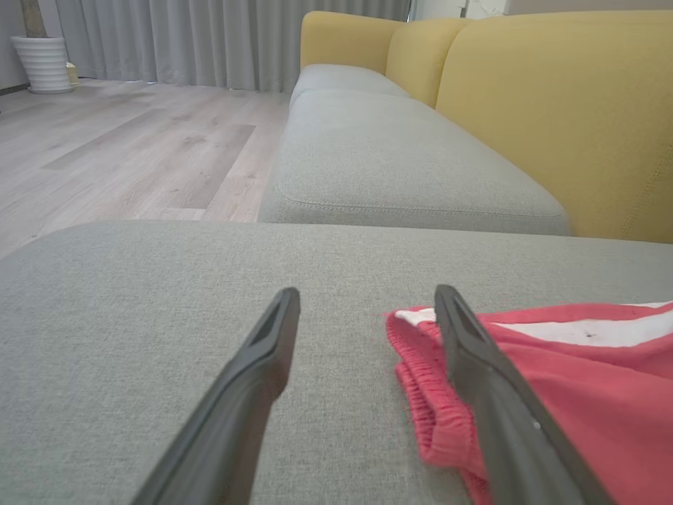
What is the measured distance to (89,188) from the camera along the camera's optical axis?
4.295ft

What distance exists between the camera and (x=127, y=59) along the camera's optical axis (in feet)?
10.825

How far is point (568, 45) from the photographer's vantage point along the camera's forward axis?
0.706 m

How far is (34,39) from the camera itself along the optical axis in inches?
98.68

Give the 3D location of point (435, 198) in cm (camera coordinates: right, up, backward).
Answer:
(16.6, 9.1, -56.5)

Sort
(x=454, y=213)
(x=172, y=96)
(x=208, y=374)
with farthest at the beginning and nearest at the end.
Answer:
1. (x=172, y=96)
2. (x=454, y=213)
3. (x=208, y=374)

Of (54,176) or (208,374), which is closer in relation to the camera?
(208,374)

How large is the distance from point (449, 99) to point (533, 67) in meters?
0.534

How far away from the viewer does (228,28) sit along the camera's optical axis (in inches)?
125.19

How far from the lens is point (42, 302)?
0.267 metres

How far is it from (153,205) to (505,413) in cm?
136.5

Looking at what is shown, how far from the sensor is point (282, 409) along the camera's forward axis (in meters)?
0.191

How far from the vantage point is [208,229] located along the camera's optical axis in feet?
1.273

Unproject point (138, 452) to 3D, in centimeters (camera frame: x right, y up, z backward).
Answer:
(-9.9, -10.0, -17.1)

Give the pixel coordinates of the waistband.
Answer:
(427, 393)

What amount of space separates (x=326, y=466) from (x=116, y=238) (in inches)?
12.35

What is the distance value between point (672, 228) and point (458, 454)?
0.661 metres

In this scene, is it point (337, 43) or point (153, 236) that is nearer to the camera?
point (153, 236)
